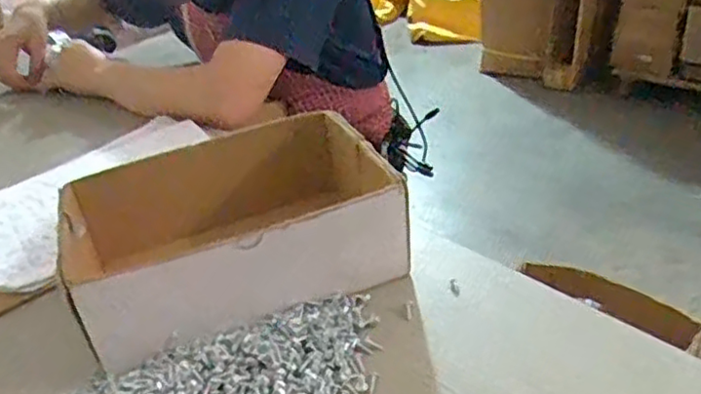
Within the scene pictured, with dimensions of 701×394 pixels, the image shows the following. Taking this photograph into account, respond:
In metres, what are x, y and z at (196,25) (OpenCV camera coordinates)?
(-0.257, -0.286, 1.111)

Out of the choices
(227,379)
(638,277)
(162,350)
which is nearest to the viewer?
(227,379)

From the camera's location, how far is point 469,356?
18.25 inches

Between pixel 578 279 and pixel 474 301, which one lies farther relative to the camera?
pixel 578 279

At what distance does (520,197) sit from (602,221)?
0.27 m

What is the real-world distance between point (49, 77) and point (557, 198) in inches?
61.60

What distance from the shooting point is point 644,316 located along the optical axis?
101.7 cm

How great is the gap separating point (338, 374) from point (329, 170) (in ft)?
0.78

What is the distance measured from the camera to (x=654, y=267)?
200.9 centimetres

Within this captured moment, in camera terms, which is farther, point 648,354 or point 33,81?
point 33,81

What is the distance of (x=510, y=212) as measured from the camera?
7.080 ft

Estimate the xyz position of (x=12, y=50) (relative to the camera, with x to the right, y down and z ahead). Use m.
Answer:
(-0.541, -0.235, 1.066)

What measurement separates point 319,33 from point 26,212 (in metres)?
0.51

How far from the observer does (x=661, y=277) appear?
2.02 metres

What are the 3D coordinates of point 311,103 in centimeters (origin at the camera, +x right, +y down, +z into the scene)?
(-6.3, -15.0, 106.5)

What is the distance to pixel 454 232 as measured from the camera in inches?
85.12

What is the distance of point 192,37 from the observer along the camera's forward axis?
114.3cm

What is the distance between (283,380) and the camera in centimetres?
44.5

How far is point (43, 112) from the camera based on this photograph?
96.2cm

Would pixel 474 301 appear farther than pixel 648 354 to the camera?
Yes

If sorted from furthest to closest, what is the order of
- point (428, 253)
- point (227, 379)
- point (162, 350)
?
point (428, 253) → point (162, 350) → point (227, 379)

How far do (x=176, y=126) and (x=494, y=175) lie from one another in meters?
1.53

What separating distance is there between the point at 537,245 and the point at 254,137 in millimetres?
1681
